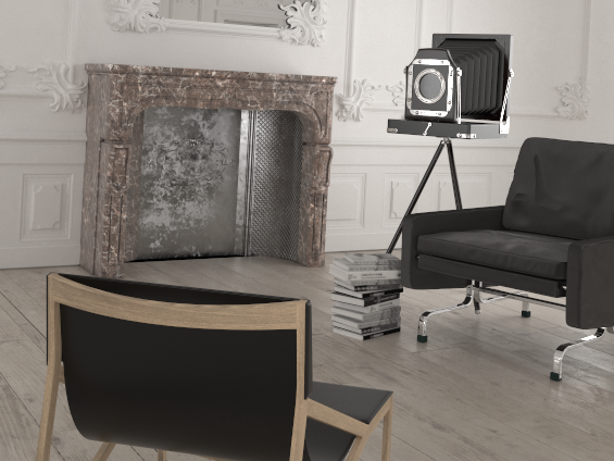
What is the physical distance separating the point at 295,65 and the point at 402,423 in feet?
11.7

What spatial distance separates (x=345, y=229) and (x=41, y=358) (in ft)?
10.4

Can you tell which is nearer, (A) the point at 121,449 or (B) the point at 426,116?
(A) the point at 121,449

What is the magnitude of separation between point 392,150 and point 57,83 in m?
2.49

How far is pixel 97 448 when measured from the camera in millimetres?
3192

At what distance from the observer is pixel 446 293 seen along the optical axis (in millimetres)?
5731

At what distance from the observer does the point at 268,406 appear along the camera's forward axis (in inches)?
76.6

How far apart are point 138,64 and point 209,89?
569mm

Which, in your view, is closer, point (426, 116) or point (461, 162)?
point (426, 116)

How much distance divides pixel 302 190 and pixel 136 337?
174 inches

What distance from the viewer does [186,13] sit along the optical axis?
613 cm

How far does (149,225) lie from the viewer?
6.36 m

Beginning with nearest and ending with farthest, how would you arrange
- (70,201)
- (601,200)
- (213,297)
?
(213,297) → (601,200) → (70,201)

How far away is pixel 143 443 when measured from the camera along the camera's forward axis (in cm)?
213

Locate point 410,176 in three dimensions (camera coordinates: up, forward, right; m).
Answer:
(0.40, 7.16, 0.77)

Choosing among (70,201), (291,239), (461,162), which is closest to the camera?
(70,201)

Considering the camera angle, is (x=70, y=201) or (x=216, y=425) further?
(x=70, y=201)

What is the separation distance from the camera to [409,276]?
15.1ft

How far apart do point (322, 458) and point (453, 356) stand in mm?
2273

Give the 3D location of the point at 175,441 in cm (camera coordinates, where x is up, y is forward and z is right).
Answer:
(-43, 209, -27)

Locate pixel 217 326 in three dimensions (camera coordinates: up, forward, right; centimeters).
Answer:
(-18, 185, -17)

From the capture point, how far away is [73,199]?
5.98 metres

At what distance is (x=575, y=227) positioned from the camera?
15.4 ft
